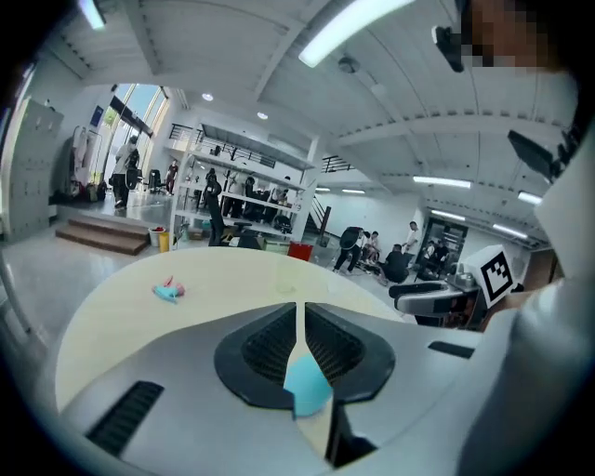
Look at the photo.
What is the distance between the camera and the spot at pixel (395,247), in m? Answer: The depth is 2.903 m.
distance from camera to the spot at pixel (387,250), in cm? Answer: Approximately 411.9 cm.
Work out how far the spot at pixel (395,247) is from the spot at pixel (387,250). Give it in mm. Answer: 1368 mm or so.
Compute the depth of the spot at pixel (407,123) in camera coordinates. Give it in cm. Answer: The depth is 138.0 cm.
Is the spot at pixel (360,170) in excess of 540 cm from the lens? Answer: No
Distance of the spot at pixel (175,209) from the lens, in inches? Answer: The spot at pixel (175,209) sits about 53.0 in away.
